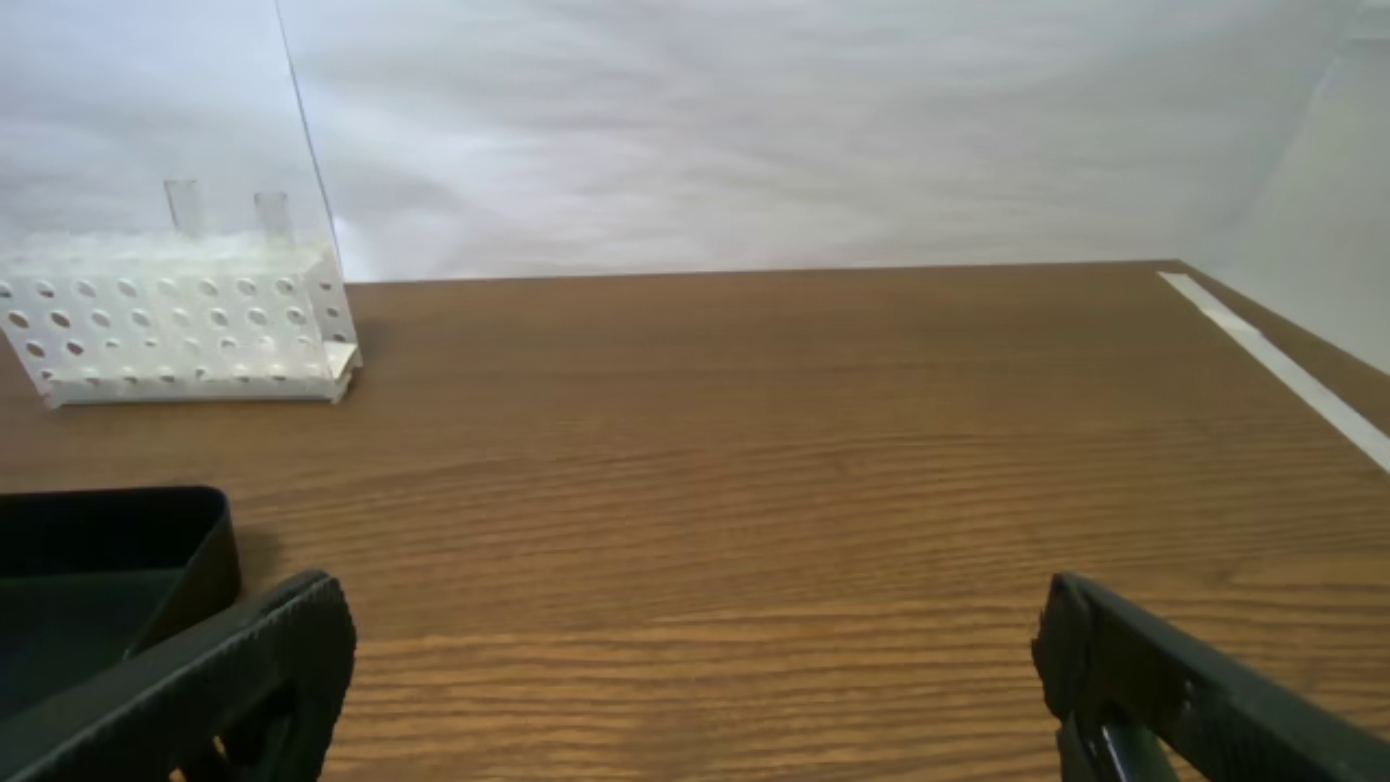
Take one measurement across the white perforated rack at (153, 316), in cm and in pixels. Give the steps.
Real span ≈ 10.1 cm
Opposite edges: (178, 235), (181, 400)
Apparent span = √((181 − 178)² + (400 − 235)²) = 165 px
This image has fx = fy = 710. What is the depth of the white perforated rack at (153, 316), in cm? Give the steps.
Depth = focal length × real span / apparent span = 710 × 10.1 / 165 = 43.5 cm
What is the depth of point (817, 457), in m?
0.414
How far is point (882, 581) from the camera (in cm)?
33.5
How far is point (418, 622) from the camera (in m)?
0.307
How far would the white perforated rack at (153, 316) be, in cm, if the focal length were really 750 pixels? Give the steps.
Depth = focal length × real span / apparent span = 750 × 10.1 / 165 = 45.9 cm
